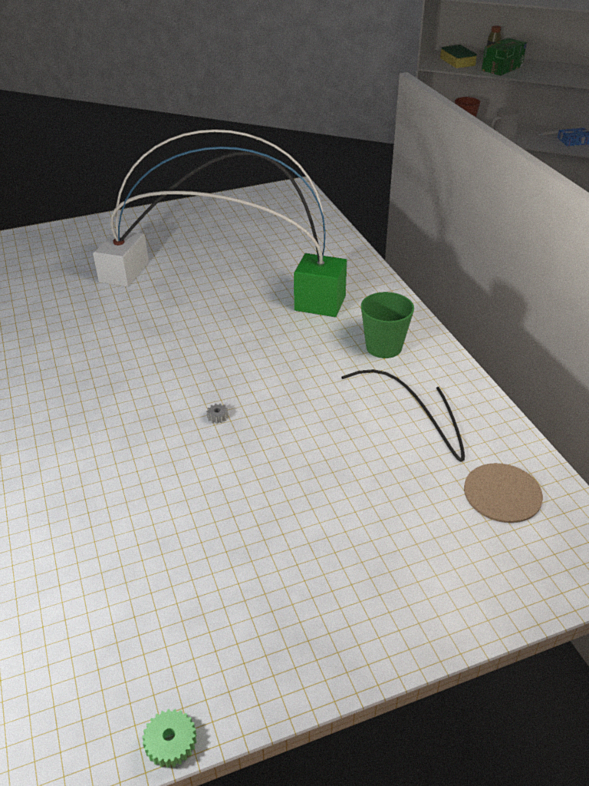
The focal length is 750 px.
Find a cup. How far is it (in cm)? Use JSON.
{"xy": [386, 332], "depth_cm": 118.2}
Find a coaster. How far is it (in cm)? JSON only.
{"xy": [503, 493], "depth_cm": 100.0}
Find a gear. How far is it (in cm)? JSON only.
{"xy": [217, 413], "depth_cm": 111.3}
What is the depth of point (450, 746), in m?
1.420
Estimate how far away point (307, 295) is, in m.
1.302
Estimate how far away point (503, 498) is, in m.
0.993
